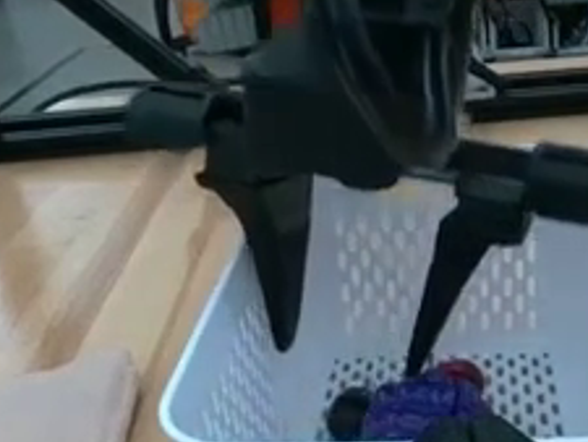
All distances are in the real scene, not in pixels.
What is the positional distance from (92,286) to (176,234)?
3.11 inches

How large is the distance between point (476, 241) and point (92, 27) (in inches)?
20.64

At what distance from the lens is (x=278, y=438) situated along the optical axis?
33.8 cm

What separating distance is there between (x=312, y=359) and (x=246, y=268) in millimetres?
77

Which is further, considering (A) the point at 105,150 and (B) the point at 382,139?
(A) the point at 105,150

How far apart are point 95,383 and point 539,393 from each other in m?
0.210

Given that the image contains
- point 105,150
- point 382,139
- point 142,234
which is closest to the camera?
point 382,139

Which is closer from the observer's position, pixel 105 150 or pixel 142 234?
pixel 142 234

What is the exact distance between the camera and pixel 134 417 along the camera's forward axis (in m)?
0.401

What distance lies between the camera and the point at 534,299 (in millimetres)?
389

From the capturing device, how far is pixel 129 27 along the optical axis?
74.0 centimetres

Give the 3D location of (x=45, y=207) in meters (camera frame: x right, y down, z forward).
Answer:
(-0.188, -0.008, 0.674)

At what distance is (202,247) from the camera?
571 mm

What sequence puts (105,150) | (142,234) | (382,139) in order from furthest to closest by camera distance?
(105,150)
(142,234)
(382,139)

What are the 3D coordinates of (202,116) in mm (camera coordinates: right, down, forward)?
(-33, -38, 327)

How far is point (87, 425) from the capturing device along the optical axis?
0.385 metres

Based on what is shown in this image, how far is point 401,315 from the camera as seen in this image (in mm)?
406

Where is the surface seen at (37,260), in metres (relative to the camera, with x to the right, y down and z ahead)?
(-0.168, 0.028, 0.582)

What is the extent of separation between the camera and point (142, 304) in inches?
19.82

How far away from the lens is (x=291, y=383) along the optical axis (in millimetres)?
364

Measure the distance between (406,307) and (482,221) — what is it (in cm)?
11.7

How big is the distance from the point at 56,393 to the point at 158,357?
5.7cm
